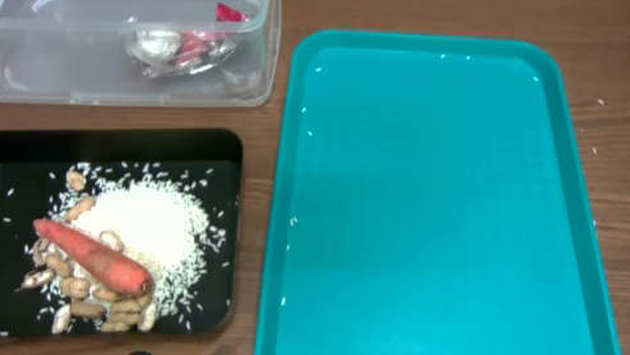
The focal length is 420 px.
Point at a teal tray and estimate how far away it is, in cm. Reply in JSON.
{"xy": [435, 303], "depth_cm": 37.3}
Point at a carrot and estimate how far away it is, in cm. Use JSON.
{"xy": [122, 275], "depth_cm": 32.1}
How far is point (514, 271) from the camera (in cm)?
38.8
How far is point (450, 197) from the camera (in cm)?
41.6
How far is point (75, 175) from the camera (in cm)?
39.7
